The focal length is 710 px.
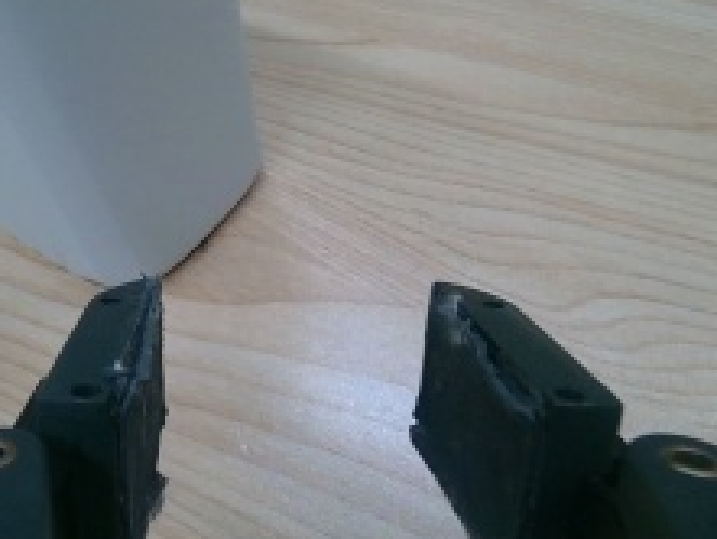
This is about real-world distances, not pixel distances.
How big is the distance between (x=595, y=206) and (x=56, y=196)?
14.1cm

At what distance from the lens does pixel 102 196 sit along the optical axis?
0.526 feet

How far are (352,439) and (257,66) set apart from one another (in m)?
0.145

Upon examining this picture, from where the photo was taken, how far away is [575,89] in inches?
9.21

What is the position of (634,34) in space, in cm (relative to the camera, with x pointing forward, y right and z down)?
(24.9, 8.6, -7.5)

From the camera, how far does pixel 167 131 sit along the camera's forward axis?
0.165m

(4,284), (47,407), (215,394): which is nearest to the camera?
(47,407)

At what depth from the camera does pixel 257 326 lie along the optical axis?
0.602 ft

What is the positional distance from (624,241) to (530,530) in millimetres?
130

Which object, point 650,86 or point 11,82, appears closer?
point 11,82

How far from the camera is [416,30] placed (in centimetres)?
25.8

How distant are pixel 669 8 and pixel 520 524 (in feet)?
0.737

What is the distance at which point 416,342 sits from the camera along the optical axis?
179 millimetres

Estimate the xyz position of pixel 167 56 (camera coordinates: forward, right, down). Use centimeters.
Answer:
(15.5, -4.3, -4.7)

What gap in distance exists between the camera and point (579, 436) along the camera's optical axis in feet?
0.255

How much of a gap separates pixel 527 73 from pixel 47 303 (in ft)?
0.543

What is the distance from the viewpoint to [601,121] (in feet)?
0.737

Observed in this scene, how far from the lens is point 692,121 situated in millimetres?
223

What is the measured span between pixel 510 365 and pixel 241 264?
12.3cm

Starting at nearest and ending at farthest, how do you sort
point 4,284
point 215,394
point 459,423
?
1. point 459,423
2. point 215,394
3. point 4,284

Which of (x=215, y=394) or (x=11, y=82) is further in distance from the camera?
(x=215, y=394)

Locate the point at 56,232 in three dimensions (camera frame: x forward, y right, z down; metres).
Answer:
(0.173, -0.078, -0.010)
